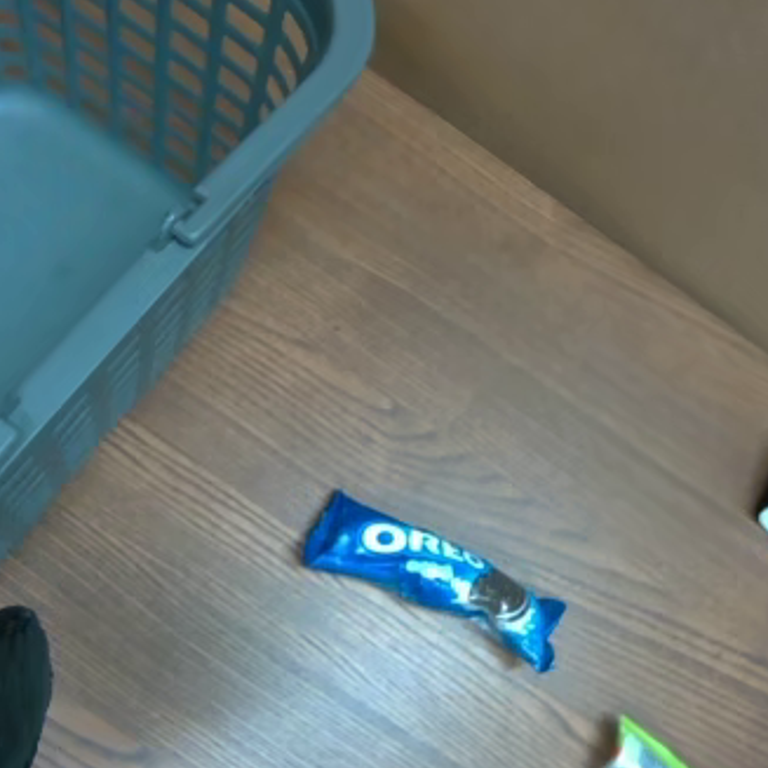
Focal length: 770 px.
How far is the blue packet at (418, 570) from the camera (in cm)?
52.9
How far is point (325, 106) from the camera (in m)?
0.323
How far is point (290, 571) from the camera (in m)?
0.528
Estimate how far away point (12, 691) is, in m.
0.087
